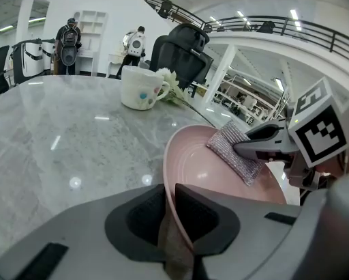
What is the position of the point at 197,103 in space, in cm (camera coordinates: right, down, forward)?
(11.7, -18.4, 49.9)

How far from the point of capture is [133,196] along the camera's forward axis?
0.249 ft

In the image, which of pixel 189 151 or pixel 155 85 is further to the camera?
pixel 155 85

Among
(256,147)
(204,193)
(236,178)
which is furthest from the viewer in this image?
(236,178)

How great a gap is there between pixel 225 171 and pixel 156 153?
12.8 cm

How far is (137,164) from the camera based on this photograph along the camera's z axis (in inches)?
5.20

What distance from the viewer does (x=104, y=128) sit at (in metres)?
0.154

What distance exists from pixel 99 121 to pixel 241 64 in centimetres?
517.5

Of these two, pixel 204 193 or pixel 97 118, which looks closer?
pixel 204 193

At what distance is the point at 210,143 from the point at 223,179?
0.236 ft

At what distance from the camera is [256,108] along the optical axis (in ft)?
8.228

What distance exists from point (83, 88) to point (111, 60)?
3.111 meters

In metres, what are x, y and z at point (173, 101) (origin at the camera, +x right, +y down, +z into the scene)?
(-0.003, -0.130, 0.333)

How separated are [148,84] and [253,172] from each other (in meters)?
0.283

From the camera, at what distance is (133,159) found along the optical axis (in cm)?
13.4

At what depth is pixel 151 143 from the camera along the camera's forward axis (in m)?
0.170

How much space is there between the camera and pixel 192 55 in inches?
23.29

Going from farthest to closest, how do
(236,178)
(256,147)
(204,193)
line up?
(236,178), (256,147), (204,193)

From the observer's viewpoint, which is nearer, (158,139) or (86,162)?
(86,162)

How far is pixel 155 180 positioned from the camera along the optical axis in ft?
0.410

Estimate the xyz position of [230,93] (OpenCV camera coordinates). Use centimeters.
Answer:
(226.1, -185.3, 365.5)

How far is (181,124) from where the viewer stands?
0.260 m

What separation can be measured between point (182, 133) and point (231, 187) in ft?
0.416
